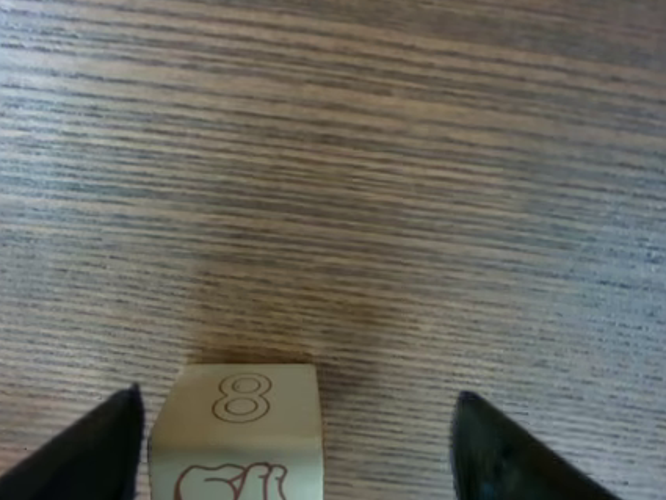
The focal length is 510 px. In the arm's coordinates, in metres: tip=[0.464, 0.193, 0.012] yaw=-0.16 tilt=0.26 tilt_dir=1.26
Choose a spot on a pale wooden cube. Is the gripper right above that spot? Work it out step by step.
Pale wooden cube: pixel (237, 431)
Spot straight below the gripper: (296, 416)
Error right in the picture ≈ -0.011 m
Error up in the picture ≈ 0.000 m
Picture right, in the arm's axes = (cos(yaw), sin(yaw)) = (cos(-0.16), sin(-0.16)) = (0.987, -0.159)
Picture up, in the arm's axes = (-sin(yaw), cos(yaw)) = (0.159, 0.987)
Move = error right · picture right + error up · picture up = -0.011 · (0.987, -0.159) + 0.000 · (0.159, 0.987) = (-0.011, 0.002) m
Target = tip + move = (0.464, 0.193) + (-0.011, 0.002) = (0.453, 0.195) m
Length of the move = √((-0.011)² + 0.002²) = 0.011 m
Lined up (within 0.02 m)? 0.011 < 0.02, so yes
